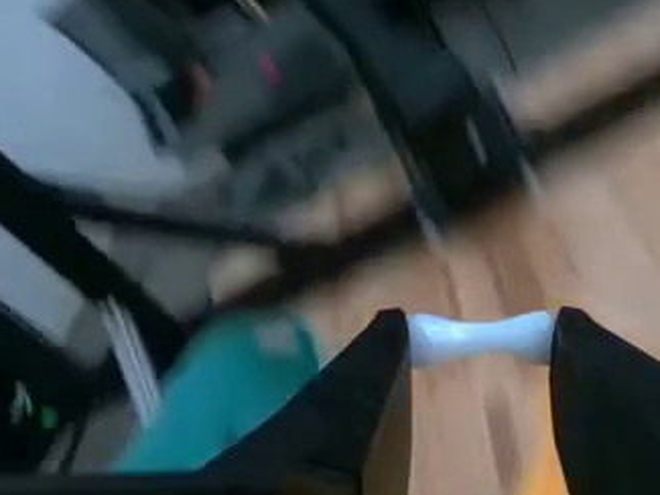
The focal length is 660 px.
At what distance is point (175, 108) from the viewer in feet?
9.412

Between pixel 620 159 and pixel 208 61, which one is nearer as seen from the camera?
pixel 620 159

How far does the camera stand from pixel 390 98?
0.570 metres

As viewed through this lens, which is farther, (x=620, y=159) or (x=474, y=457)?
(x=620, y=159)

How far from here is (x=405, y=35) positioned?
58.2 centimetres

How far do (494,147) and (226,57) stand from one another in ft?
3.116

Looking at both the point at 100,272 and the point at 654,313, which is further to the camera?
the point at 100,272

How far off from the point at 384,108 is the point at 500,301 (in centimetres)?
19.7

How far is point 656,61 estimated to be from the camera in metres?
0.602

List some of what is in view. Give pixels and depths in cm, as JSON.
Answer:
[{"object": "tiny whitish trinket", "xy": [478, 341], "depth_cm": 10.5}]

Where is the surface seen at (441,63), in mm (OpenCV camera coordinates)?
(101, -165, 575)

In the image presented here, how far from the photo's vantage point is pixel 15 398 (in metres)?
0.838

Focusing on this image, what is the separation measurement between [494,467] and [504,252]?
0.675 ft

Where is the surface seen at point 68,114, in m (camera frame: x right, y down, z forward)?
(-1.266, -0.659, 3.417)

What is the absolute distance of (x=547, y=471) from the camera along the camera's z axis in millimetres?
344

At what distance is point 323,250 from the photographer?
2.217 feet

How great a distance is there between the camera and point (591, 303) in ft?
1.518

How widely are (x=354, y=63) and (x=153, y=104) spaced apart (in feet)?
7.795
